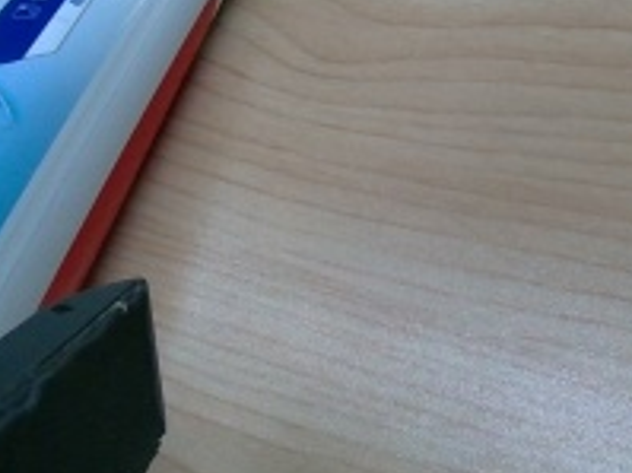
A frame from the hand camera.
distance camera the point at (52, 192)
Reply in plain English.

4.8 inches or so.

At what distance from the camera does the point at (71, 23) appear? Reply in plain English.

About 5.4 inches from the camera.

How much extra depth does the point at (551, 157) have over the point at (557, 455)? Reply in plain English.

About 1.1 inches.

